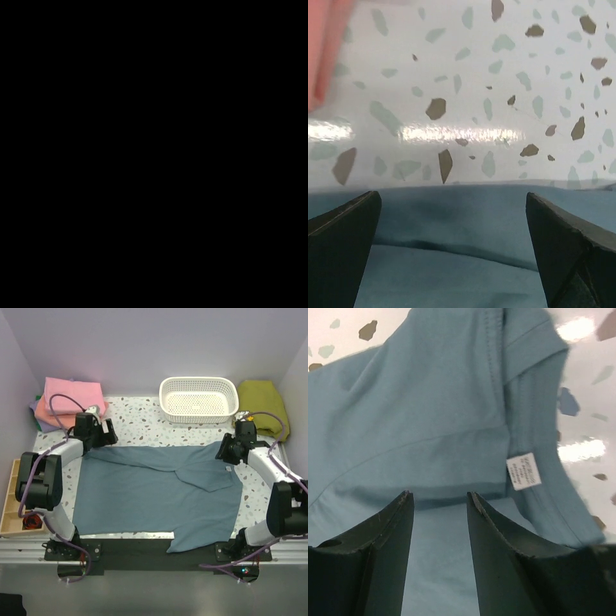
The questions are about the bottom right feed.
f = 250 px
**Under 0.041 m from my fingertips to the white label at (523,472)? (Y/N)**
N.

